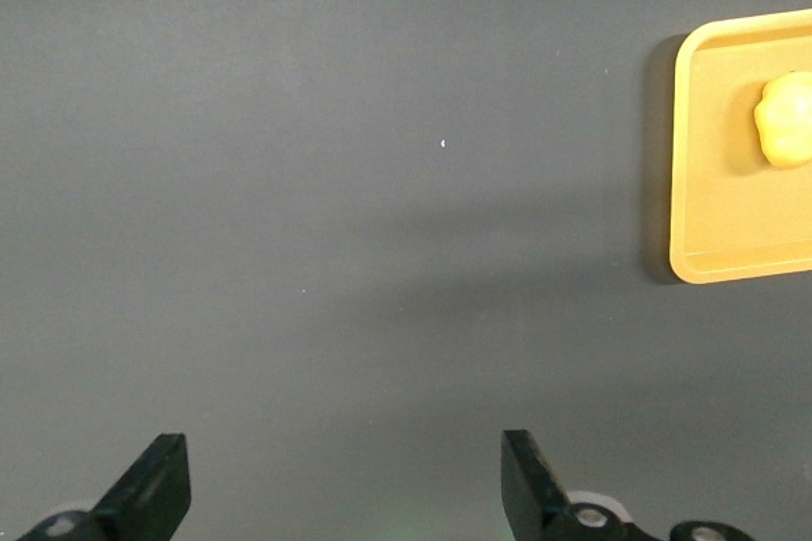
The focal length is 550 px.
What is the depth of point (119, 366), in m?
0.626
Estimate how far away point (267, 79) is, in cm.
54.2
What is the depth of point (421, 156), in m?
0.567
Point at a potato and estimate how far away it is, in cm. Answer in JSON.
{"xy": [792, 120], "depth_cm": 52.8}
